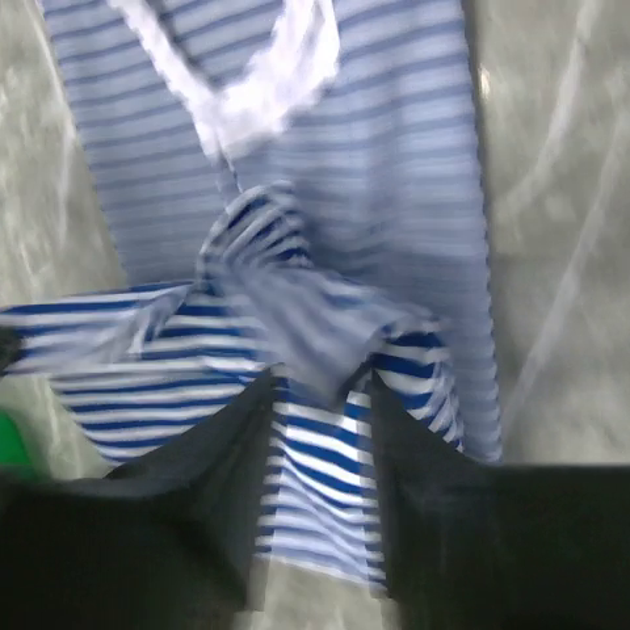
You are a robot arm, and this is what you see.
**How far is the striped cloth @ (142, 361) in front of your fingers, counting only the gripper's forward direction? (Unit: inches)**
1.2 inches

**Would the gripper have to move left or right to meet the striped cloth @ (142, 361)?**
Left

